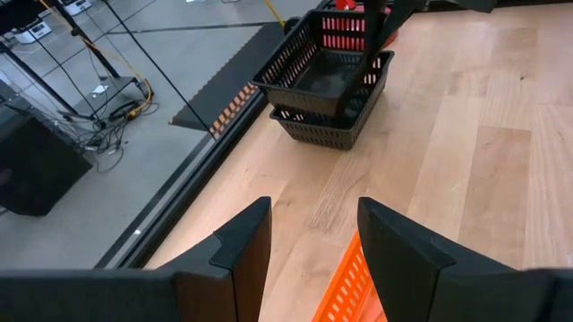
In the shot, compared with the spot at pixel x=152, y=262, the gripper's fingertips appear higher.
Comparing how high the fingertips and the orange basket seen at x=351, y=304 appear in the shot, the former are higher.
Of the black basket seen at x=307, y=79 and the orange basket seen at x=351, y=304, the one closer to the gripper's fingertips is the orange basket.
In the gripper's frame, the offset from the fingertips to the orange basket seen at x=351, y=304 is 41 mm to the right, 133 mm down and 86 mm forward.
